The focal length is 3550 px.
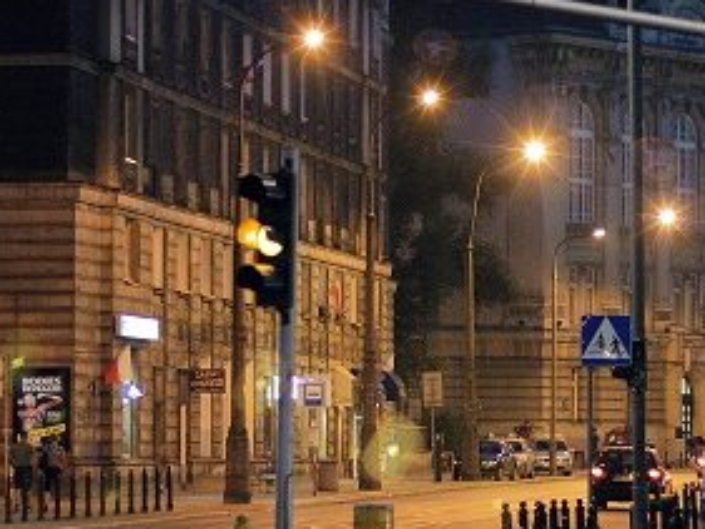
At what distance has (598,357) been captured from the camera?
40.8m

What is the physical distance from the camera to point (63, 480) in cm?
7938

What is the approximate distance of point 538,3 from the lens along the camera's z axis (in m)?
27.8

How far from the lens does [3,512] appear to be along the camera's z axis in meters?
68.9

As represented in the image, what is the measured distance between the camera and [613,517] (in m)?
70.8

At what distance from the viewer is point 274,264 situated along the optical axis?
2342cm

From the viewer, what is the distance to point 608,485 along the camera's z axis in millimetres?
75404

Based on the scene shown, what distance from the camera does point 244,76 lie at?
7907cm
